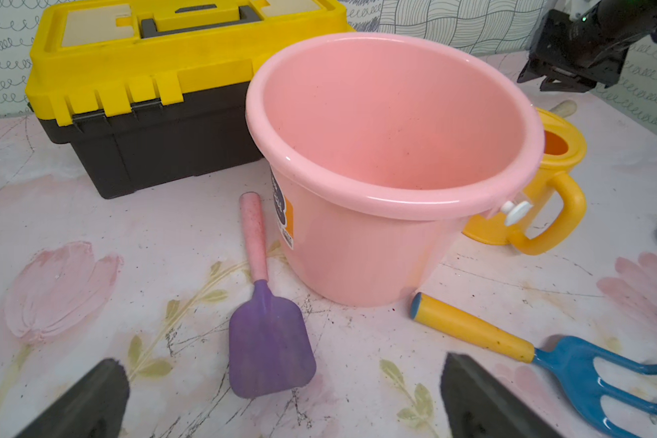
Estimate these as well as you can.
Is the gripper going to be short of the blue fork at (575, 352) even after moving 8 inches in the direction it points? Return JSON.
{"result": false}
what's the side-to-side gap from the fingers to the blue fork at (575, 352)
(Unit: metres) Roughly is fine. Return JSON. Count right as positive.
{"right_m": 0.26}
